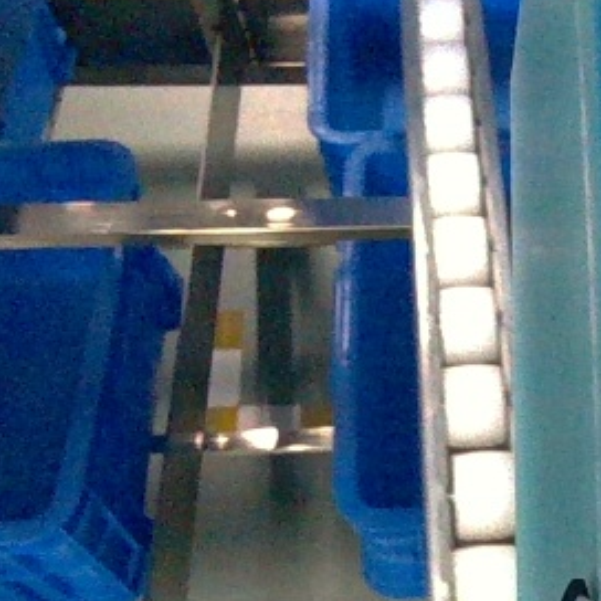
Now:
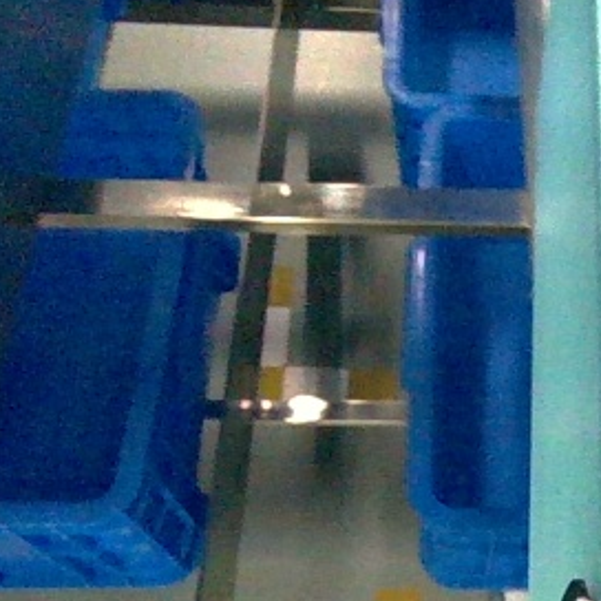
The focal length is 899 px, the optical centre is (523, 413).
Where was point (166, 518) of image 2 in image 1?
[111, 540]
